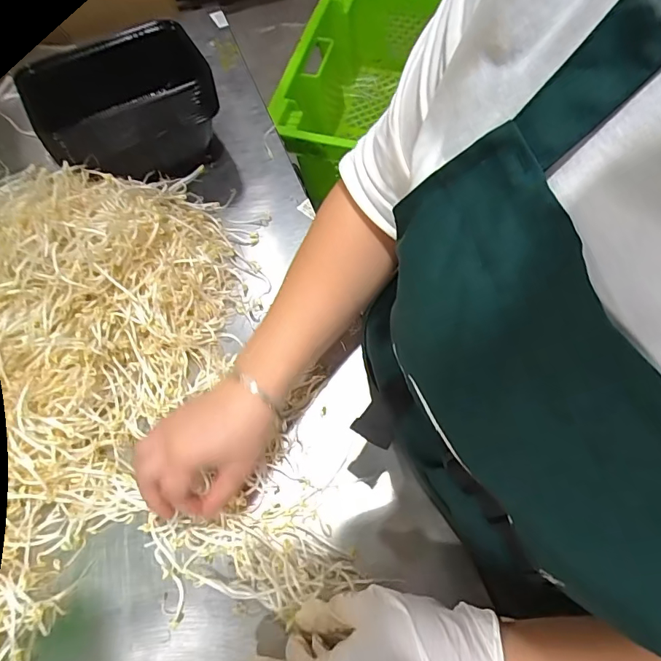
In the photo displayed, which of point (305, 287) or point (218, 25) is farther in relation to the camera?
point (218, 25)

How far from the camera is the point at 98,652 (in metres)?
0.335

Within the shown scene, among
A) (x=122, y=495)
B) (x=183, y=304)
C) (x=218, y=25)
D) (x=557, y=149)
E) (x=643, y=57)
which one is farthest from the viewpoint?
(x=218, y=25)

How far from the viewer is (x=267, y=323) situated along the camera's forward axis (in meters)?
0.336

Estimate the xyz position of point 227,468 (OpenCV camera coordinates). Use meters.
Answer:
(-0.072, 0.097, 0.317)

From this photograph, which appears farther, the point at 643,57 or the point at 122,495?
the point at 122,495

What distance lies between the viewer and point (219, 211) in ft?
1.699

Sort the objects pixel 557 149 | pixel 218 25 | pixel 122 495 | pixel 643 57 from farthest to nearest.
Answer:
1. pixel 218 25
2. pixel 122 495
3. pixel 557 149
4. pixel 643 57

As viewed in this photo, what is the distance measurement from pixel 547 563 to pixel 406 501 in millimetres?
173

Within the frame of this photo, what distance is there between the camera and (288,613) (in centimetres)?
32.9

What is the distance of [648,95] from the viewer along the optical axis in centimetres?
16.1

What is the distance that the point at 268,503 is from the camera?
14.85 inches

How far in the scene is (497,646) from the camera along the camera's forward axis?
0.249 metres

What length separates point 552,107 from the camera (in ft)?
0.604

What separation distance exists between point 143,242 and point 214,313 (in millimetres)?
93

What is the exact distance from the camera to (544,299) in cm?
18.1

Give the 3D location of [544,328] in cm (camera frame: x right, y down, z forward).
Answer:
(8.6, -0.1, 18.2)

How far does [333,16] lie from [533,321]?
33.27 inches

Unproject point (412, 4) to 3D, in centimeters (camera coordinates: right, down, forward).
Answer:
(16.4, -65.1, 90.1)

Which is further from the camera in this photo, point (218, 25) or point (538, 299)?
point (218, 25)

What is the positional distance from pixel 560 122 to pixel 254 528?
0.340m

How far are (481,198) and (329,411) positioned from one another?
252mm

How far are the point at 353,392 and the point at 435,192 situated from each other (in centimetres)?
22.7
